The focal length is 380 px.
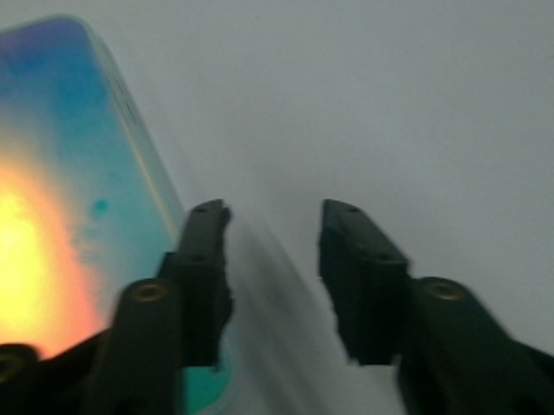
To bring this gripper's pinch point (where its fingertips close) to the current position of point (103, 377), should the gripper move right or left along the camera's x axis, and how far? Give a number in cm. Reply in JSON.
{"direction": "left", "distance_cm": 2.1}

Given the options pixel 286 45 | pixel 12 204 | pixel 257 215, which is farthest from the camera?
pixel 286 45

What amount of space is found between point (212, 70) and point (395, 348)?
13.5 centimetres

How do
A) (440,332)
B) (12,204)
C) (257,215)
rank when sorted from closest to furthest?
1. (440,332)
2. (12,204)
3. (257,215)

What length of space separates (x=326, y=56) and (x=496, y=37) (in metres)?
0.086

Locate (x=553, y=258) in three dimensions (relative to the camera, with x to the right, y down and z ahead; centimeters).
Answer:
(10.9, 2.0, 16.0)

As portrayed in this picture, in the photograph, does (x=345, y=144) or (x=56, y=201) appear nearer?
(x=56, y=201)

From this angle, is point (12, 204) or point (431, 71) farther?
point (431, 71)

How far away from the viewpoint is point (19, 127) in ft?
0.457

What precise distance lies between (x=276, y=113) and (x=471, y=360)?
12.7 centimetres

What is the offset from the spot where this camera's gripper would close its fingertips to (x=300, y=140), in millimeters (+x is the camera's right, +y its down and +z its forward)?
(12, -37, 49)

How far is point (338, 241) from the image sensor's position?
0.296ft

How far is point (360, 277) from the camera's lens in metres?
0.078

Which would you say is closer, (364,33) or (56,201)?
(56,201)

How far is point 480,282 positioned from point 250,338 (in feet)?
0.301

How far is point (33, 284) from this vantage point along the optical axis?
0.099m

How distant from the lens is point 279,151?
159 mm

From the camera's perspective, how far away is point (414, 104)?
17.4cm

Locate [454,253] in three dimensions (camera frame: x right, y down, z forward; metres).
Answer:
(0.069, 0.018, 0.155)

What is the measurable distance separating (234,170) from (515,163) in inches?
4.74

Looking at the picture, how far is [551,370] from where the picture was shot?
0.067 meters

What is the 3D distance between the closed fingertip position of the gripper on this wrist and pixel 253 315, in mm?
41

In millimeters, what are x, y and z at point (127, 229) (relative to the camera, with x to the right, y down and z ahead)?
(-51, 7, 123)

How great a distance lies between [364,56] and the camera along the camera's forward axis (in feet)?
0.586

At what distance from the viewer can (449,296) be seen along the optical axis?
0.242ft

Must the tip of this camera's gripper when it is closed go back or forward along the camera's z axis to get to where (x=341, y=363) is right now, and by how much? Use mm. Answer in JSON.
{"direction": "forward", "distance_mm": 24}

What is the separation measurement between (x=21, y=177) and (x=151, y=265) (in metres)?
0.060
